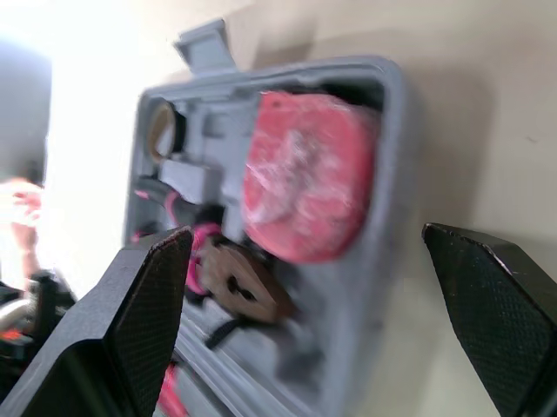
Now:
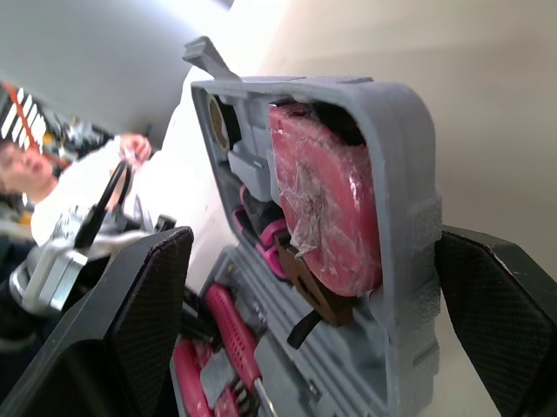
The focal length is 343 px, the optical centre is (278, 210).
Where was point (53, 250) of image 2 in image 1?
out of view
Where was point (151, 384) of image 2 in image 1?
on the gripper
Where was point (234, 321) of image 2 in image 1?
hidden
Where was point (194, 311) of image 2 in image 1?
hidden
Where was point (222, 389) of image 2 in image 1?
out of view
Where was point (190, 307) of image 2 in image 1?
hidden
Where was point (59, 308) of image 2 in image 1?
out of view
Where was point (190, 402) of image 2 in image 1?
out of view
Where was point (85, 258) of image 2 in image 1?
out of view
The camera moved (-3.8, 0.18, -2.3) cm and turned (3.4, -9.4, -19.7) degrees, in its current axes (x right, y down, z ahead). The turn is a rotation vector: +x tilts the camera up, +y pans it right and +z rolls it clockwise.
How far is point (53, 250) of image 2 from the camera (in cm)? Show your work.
Match in image 1: out of view, so can't triangulate
Depth by eye ≈ 23.4 cm
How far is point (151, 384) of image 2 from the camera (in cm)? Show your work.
Match in image 1: it moves with the camera, so can't triangulate
Depth by eye ≈ 6.8 cm
